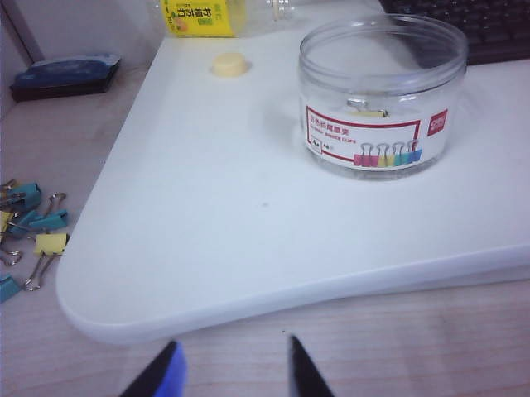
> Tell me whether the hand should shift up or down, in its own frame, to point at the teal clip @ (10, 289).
Down.
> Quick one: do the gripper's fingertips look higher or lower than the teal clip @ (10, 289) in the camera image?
Lower.
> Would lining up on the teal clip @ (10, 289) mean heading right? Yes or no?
No.
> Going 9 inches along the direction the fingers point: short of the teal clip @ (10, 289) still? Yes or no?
No.
